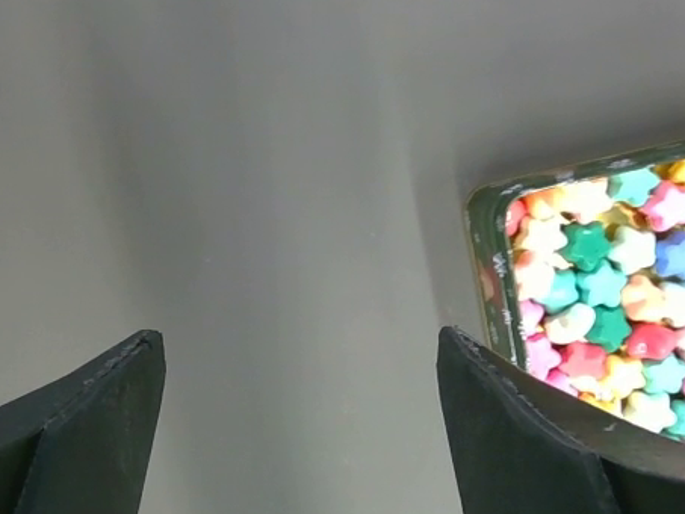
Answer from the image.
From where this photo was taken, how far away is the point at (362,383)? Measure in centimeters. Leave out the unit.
31.2
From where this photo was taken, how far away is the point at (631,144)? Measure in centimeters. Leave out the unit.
30.4
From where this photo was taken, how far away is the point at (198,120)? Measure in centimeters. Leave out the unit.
28.6
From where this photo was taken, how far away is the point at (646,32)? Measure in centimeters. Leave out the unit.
29.6
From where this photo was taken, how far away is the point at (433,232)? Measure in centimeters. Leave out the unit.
30.3
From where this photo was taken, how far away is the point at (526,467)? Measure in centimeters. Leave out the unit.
9.2
